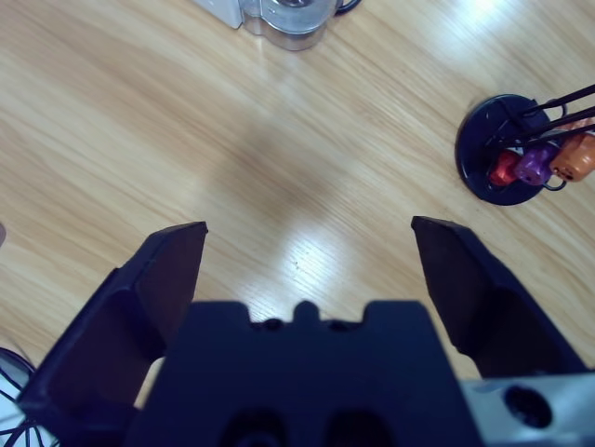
far object the surface at (x=183, y=130) vs the surface at (x=551, y=196): The surface at (x=551, y=196).
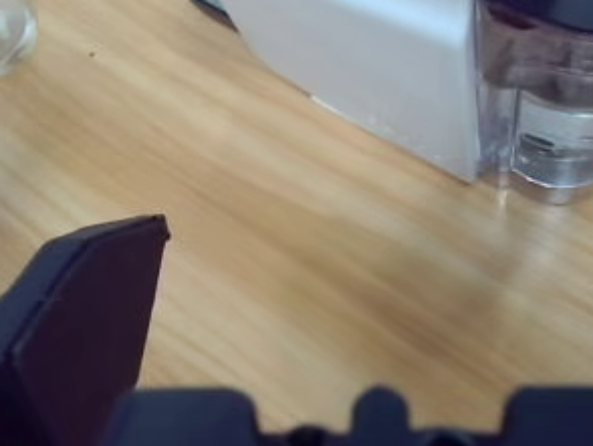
far object the surface at (x=368, y=323) vs the surface at (x=134, y=67): The surface at (x=134, y=67).
